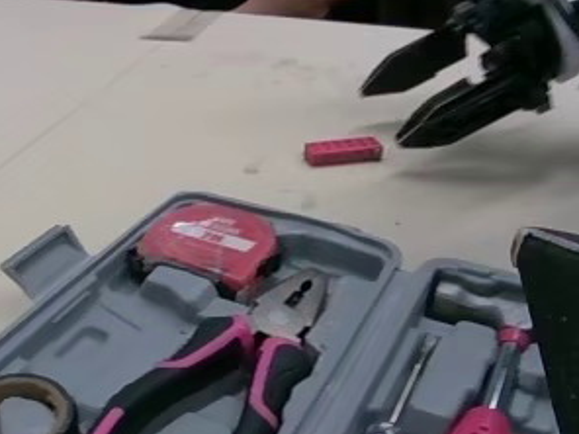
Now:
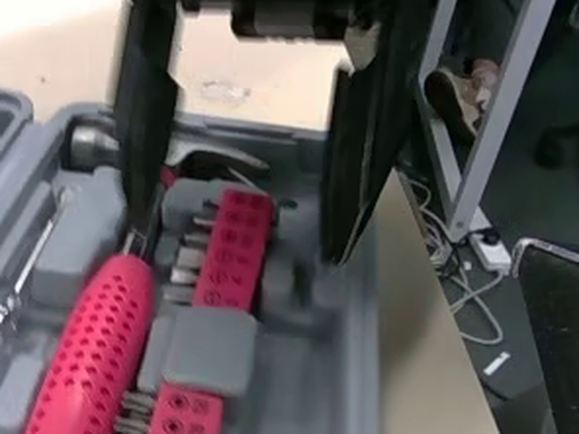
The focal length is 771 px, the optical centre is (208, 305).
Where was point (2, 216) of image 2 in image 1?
[384, 355]
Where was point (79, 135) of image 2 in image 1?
[442, 288]
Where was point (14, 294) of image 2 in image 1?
[391, 425]
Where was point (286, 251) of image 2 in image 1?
out of view
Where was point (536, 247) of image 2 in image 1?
on the gripper
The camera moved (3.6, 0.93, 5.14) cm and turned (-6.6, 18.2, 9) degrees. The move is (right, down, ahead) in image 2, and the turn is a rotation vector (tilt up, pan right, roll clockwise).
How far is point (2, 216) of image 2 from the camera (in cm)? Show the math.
In image 1: (384, 355)
Lens distortion: small
With the camera's turn undone = (384, 355) rotated by (6.6, -18.2, -9) degrees = (135, 257)
Disparity in x = 135 - 2 = 133 px
Pixels from centre = 135 - 208 = -73 px
Depth = (focal length · move right - pixels from centre · move ahead) / disparity = (771 · 3.6 - (-73) · 5.14) / 133 = (2775.6 - (-375.22)) / 133 = 3150.82 / 133 = 23.7 cm
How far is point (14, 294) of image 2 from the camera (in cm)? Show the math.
In image 1: (391, 425)
Lens distortion: small
With the camera's turn undone = (391, 425) rotated by (6.6, -18.2, -9) degrees = (152, 323)
Disparity in x = 152 - 14 = 138 px
Pixels from centre = 152 - 208 = -56 px
Depth = (focal length · move right - pixels from centre · move ahead) / disparity = (771 · 3.6 - (-56) · 5.14) / 138 = (2775.6 - (-287.84)) / 138 = 3063.44 / 138 = 22.2 cm
